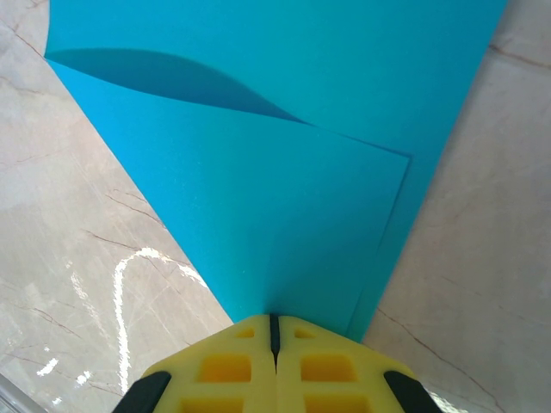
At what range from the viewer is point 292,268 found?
81 millimetres

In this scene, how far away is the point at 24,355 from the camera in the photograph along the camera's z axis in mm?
192

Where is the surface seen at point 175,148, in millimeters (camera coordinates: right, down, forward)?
(-24, -15, 84)

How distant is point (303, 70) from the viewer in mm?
64

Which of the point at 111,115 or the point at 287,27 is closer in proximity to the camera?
the point at 287,27

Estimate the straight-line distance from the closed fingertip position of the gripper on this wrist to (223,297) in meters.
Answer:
0.018

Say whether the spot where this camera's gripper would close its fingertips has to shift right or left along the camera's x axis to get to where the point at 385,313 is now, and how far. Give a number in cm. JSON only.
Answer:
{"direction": "right", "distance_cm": 2.4}

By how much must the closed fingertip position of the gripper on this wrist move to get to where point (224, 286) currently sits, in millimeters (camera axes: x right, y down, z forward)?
(-15, -13, 1)

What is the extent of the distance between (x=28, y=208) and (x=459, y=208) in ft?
0.486

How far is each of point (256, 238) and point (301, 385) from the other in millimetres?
35

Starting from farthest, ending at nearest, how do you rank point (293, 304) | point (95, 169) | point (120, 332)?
point (120, 332) > point (95, 169) > point (293, 304)

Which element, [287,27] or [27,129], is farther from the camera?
[27,129]

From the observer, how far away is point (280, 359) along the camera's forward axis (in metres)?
0.067

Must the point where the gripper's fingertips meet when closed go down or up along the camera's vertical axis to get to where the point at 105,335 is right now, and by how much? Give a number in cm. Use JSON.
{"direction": "down", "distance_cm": 1.8}

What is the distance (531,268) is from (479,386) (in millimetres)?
31

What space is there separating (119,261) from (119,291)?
14mm

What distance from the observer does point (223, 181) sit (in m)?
0.080

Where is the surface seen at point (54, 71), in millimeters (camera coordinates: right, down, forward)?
(-63, -40, 97)

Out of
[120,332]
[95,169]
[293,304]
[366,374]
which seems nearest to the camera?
[366,374]

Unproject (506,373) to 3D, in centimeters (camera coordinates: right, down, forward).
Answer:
(4.8, 3.4, 6.9)

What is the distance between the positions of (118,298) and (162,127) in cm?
7.5

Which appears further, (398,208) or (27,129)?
(27,129)

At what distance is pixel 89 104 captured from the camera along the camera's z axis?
95 mm

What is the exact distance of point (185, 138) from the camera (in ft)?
0.267

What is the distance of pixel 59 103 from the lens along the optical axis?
0.102m

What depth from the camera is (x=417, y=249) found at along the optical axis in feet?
0.224

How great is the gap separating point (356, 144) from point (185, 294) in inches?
2.87
